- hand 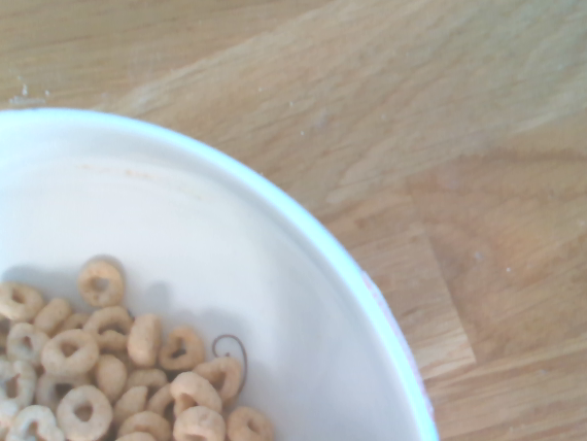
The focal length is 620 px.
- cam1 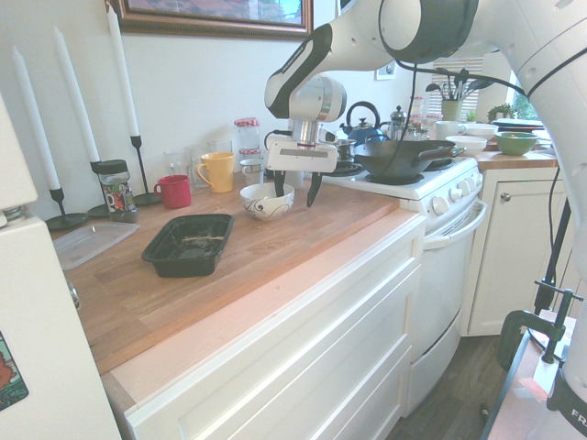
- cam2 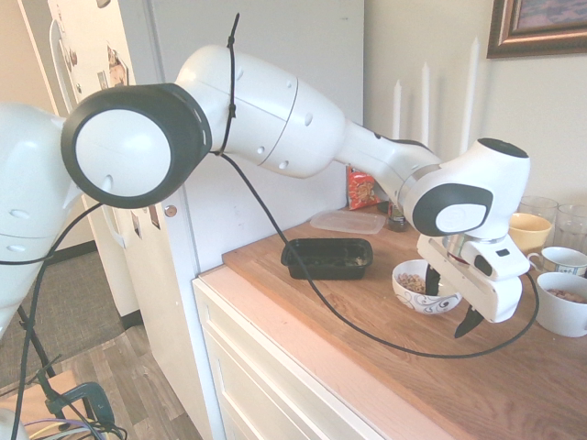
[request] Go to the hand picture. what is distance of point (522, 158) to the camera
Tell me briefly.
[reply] About 155 mm.
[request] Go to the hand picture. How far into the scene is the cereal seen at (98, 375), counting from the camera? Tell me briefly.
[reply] About 154 mm from the camera.
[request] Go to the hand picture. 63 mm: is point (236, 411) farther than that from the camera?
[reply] Yes
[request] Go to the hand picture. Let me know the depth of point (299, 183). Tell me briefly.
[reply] Depth: 165 mm.
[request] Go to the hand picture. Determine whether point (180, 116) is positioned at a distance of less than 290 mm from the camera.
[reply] Yes
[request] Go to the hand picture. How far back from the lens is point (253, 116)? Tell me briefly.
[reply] 167 mm from the camera.
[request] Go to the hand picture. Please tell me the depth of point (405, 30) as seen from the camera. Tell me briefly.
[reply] Around 161 mm.
